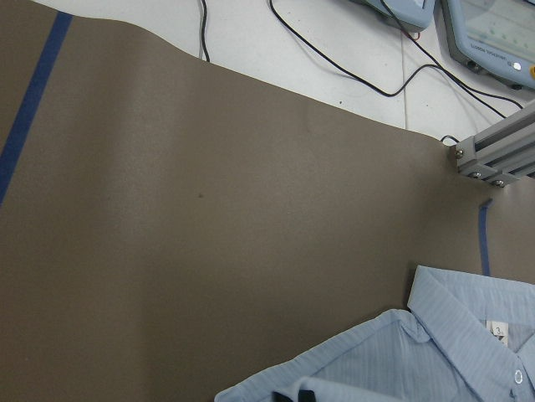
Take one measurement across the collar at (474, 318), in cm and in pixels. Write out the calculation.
Actual size ≈ 9.5 cm
Edges: (465, 381), (481, 276)
Size in the image = √((481 - 465)² + (381 - 276)²) = 106 px
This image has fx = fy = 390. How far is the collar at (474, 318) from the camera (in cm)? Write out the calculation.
Depth = focal length · actual size / size in the image = 390 · 9.5 / 106 = 35.0 cm
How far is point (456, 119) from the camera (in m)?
0.596
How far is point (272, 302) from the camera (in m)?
0.274
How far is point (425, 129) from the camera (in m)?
0.561
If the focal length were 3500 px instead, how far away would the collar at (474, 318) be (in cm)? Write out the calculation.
Depth = focal length · actual size / size in the image = 3500 · 9.5 / 106 = 313.7 cm
